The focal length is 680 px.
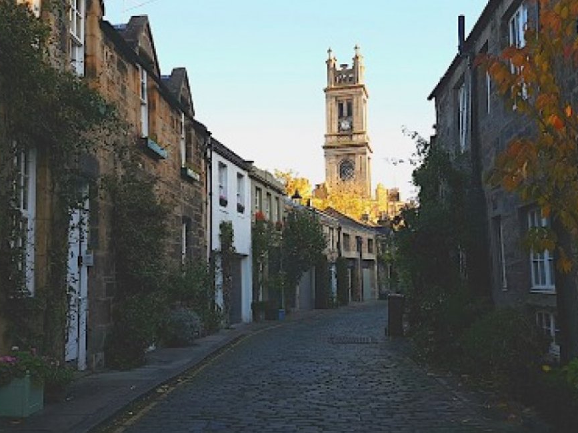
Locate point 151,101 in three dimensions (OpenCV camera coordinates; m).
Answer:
(-2.99, -2.49, 14.73)

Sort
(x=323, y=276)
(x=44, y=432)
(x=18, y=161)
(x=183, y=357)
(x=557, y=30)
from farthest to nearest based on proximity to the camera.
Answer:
(x=323, y=276) → (x=183, y=357) → (x=18, y=161) → (x=44, y=432) → (x=557, y=30)

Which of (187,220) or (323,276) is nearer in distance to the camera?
(187,220)

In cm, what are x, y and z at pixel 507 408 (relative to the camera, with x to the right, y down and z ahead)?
(257, 226, 811)

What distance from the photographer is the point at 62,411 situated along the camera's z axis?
7.64m

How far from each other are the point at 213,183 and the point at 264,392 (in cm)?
1251

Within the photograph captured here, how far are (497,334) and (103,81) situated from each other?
7.46 m

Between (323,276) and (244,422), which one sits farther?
(323,276)

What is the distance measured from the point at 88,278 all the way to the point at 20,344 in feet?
9.94

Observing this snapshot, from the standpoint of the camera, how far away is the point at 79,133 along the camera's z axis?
934 centimetres

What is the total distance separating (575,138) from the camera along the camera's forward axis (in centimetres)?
578

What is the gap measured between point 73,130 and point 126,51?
14.0 feet

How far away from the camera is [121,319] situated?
1197 centimetres

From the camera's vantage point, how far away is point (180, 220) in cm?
1706

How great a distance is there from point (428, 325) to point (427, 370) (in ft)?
4.96

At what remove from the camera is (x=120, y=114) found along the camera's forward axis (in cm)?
1230

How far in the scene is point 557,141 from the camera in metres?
5.50

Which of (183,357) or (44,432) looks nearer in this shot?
(44,432)

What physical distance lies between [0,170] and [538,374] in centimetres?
661

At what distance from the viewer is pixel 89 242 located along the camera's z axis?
11132 mm

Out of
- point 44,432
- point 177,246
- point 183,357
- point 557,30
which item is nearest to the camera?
point 557,30

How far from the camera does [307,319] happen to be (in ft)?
90.8

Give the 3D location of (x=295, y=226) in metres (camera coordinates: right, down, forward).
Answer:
(0.27, 0.44, 30.83)
